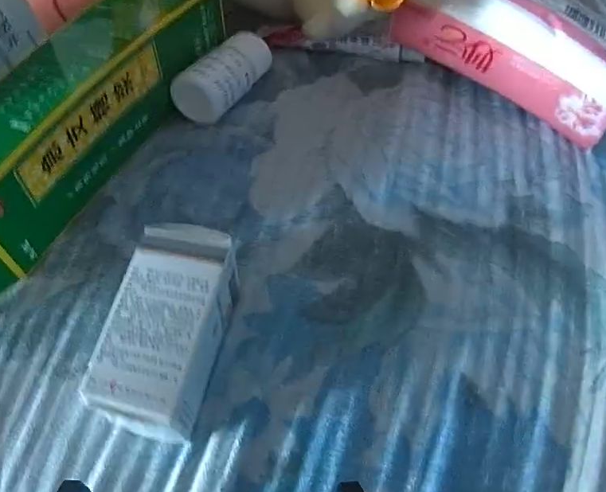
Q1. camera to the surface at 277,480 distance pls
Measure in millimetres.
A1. About 137 millimetres

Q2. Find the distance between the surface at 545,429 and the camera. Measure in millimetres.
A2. About 145 millimetres

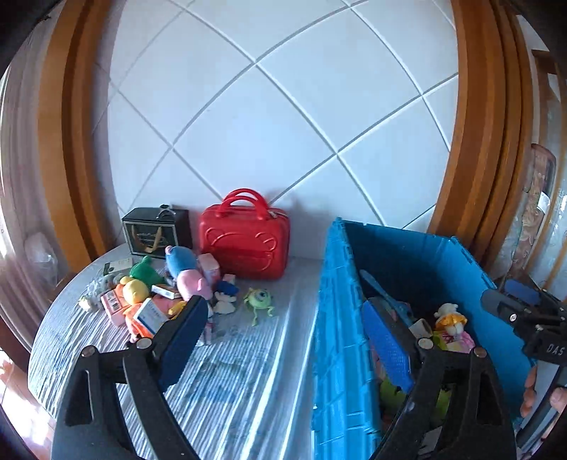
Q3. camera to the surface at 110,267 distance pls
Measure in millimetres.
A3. About 652 millimetres

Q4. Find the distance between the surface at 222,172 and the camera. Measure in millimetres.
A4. About 728 millimetres

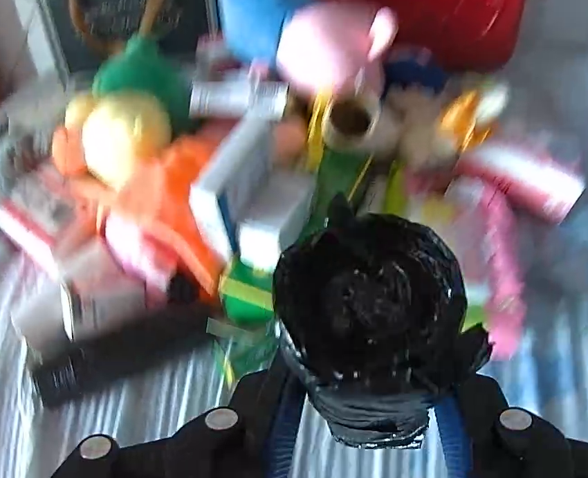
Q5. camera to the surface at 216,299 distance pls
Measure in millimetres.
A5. About 287 millimetres

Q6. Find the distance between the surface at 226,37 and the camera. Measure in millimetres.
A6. About 373 millimetres

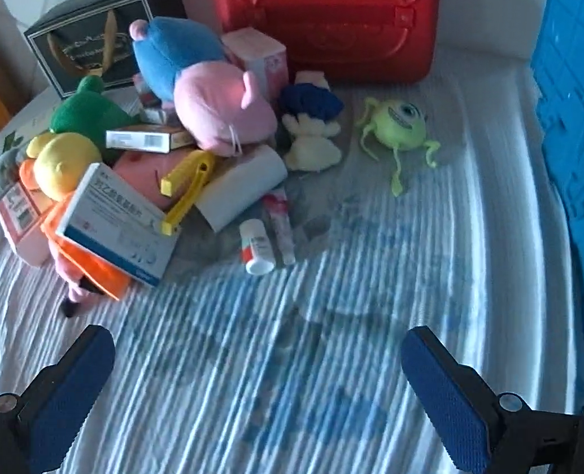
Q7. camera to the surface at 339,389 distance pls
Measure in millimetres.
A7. About 269 millimetres

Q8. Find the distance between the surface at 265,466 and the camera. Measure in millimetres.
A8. About 238 millimetres

